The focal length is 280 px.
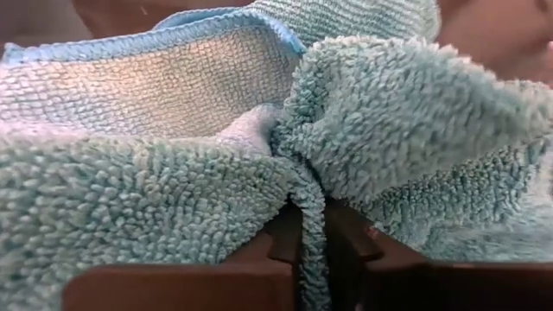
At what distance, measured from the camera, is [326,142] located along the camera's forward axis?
8.9cm

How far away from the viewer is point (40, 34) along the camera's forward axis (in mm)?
131

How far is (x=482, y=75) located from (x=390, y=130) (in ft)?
0.09

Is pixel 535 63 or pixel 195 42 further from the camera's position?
pixel 535 63

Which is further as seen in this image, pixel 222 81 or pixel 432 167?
pixel 222 81

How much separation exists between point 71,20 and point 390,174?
164 millimetres

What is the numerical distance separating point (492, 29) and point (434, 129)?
0.27 metres

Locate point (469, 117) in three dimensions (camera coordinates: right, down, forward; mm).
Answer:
(54, -12, 79)

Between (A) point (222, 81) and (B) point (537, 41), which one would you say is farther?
(B) point (537, 41)

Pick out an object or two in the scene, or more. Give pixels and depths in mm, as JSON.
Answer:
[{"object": "teal towel", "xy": [389, 113], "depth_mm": 84}]

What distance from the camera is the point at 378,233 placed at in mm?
69

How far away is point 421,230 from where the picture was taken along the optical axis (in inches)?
3.92

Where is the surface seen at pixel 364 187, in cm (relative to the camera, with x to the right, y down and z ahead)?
(2.8, 0.9, 9.1)

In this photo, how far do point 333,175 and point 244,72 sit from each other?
6.5cm

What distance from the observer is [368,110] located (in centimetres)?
8.5

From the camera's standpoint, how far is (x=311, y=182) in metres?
0.09

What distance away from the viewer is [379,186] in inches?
3.54

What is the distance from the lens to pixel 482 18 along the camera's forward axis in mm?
261
